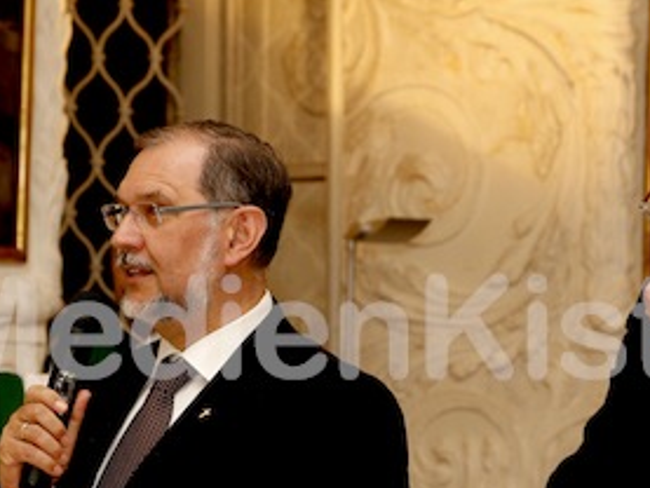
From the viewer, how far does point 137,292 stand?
116 inches

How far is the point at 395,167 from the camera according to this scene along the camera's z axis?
27.8ft

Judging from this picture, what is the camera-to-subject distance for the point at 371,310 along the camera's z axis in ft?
27.3

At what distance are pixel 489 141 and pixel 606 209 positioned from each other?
2.03ft

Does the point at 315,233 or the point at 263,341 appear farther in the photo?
the point at 315,233

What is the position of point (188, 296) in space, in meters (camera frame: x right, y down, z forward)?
(-0.20, 0.08, 2.92)

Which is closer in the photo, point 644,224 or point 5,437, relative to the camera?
point 5,437

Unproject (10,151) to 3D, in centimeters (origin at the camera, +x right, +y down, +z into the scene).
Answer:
(-116, -34, 723)

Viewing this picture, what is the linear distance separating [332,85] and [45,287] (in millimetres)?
1645

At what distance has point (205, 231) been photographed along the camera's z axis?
2930 millimetres

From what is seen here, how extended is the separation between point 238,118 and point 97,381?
5.85m

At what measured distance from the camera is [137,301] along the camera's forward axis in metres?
2.96

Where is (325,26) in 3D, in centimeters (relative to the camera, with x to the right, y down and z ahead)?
(0, -92, 843)

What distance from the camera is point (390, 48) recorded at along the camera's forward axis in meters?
8.47

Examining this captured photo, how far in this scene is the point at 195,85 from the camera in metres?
9.03

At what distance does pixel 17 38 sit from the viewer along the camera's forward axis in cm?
725

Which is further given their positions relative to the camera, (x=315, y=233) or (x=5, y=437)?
(x=315, y=233)

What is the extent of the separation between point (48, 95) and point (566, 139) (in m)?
2.22

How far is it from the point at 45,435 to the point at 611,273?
564cm

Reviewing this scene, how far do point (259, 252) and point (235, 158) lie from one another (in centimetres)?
15

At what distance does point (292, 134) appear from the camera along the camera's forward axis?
8.58 m
